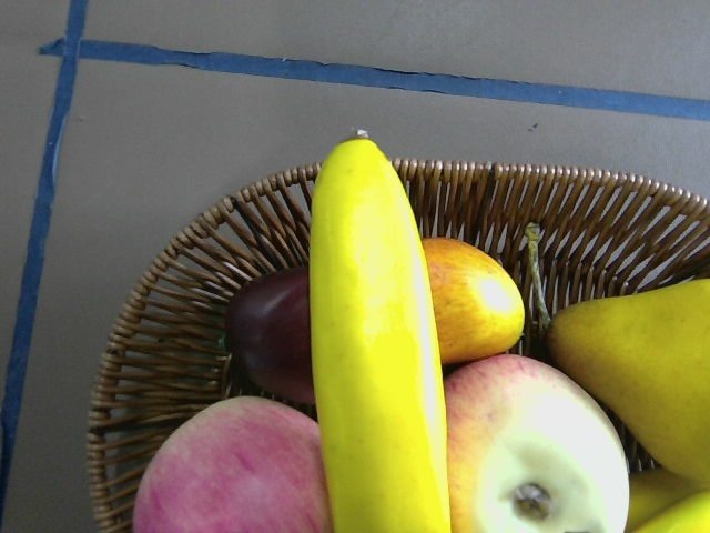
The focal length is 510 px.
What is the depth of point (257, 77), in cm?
26.3
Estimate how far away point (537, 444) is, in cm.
17.1
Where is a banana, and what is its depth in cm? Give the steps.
Position in the image: (378, 383)
Edges: (312, 343), (435, 331)
Size in the image = √((435 - 312)² + (343 - 331)²) = 124 px
Actual size ≈ 3.8 cm
Depth = focal length × actual size / size in the image = 510 × 3.8 / 124 = 15.6 cm
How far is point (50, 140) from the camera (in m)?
0.266
